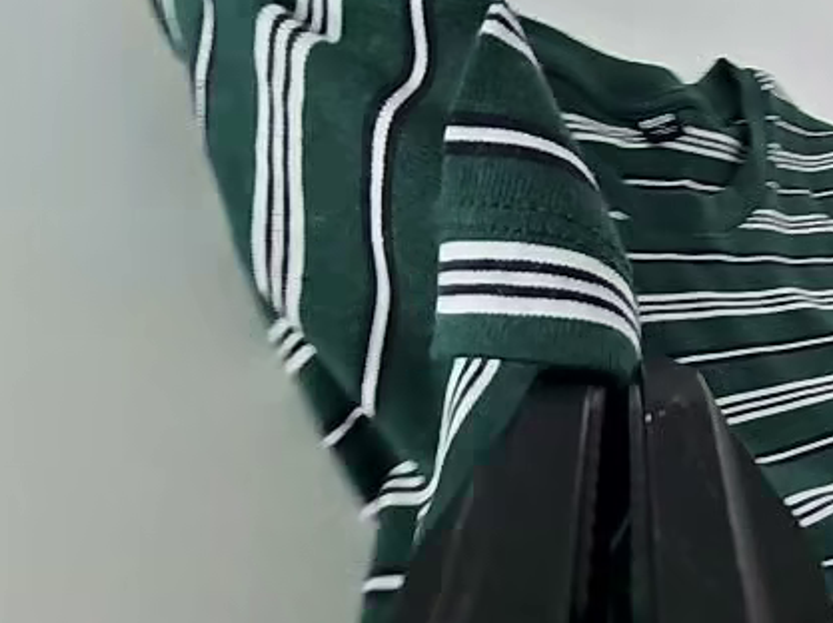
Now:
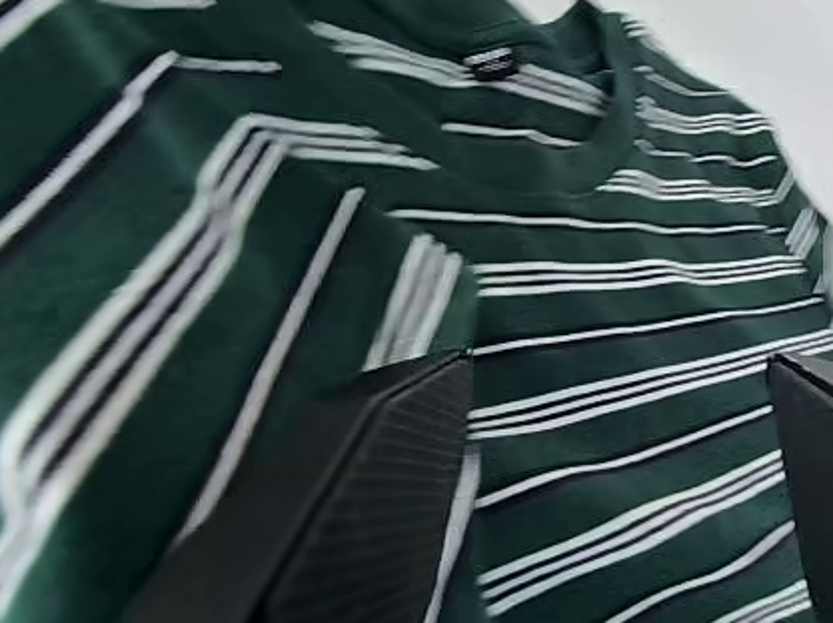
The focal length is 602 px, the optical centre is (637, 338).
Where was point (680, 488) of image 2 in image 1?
[819, 483]
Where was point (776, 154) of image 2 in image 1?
out of view
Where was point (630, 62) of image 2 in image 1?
[761, 112]
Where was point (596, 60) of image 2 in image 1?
[734, 113]
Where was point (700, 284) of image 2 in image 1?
[824, 309]
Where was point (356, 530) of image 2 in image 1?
on the gripper
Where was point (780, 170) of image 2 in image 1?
out of view
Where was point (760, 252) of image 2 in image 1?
out of view
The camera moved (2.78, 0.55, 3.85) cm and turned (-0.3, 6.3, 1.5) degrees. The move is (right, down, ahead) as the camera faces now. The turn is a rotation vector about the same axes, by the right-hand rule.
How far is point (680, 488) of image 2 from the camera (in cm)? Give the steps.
In image 1: (819, 483)
Lens distortion: small
With the camera's turn undone = (819, 483) rotated by (0.3, -6.3, -1.5) degrees = (752, 472)
Disparity in x = 752 − 680 = 72 px
Pixels from centre = 752 − 637 = 115 px
Depth = (focal length × move right − pixels from centre × move ahead) / disparity = (602 × 2.78 − 115 × 3.85) / 72 = (1673.56 − 442.75) / 72 = 1230.81 / 72 = 17.1 cm
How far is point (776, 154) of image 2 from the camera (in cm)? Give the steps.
In image 1: out of view, so can't triangulate
Estimated depth ≈ 32.9 cm
